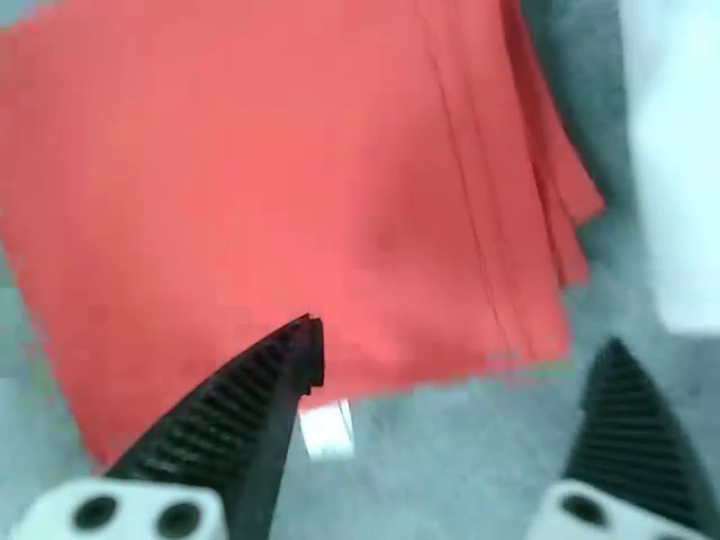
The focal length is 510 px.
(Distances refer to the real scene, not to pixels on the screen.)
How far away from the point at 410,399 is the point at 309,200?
79mm

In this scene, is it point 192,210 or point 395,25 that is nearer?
point 395,25

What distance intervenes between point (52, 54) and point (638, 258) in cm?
19.9

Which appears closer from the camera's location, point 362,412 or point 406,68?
point 406,68

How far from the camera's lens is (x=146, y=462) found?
8.3 cm

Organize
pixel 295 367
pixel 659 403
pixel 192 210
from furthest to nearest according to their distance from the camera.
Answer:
pixel 192 210 > pixel 295 367 > pixel 659 403

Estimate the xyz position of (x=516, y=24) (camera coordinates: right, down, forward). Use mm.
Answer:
(44, -64, 138)

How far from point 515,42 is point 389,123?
41mm

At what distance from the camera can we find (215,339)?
0.18 meters

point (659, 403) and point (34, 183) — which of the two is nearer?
point (659, 403)

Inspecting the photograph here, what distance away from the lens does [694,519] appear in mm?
71

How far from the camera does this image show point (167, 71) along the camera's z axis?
16.4 centimetres

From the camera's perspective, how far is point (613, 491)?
7.8 cm

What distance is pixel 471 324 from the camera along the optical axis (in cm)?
16.5

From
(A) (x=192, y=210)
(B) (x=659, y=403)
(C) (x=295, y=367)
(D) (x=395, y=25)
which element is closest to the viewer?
(B) (x=659, y=403)

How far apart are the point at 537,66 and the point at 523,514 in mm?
152

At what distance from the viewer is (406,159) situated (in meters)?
0.16

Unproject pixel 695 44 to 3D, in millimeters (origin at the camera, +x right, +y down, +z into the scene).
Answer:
(77, -50, 115)

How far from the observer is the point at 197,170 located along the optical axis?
17.0 cm

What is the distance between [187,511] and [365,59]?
0.13 metres

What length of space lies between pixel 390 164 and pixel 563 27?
62mm

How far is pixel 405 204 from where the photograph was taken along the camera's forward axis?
16.1cm

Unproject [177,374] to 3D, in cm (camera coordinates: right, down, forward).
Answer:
(-6.4, 4.0, 18.5)
